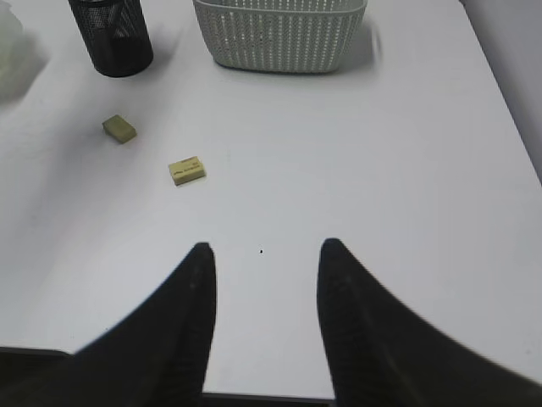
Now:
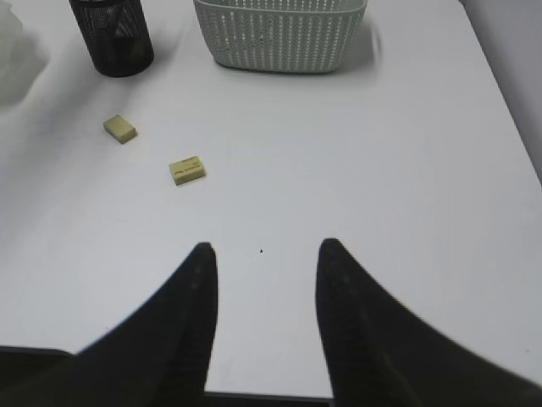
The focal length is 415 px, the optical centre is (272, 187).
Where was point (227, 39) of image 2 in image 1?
[226, 39]
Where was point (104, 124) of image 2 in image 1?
[103, 124]
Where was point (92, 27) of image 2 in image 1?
[92, 27]
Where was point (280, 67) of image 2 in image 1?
[280, 67]
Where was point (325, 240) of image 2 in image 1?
[326, 240]
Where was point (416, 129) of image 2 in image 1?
[416, 129]
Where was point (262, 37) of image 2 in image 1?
[261, 37]
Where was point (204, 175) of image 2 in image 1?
[204, 175]
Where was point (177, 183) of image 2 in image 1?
[177, 184]
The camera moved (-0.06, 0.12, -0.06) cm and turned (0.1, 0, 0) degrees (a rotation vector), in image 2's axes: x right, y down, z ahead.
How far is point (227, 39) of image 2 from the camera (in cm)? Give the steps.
Match in image 1: (226, 39)
Lens distortion: small
Without the rotation = (226, 39) rotated by (-0.1, 0, 0) degrees = (226, 40)
Parallax in x = 226 − 227 = -1 px, too small to triangulate
Depth ≈ 48.9 cm
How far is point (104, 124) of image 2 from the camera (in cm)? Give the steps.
Match in image 1: (103, 124)
Lens distortion: small
Without the rotation = (103, 124) rotated by (-0.1, 0, 0) degrees = (103, 125)
Parallax in x = 103 − 104 = -1 px, too small to triangulate
Depth ≈ 45.7 cm
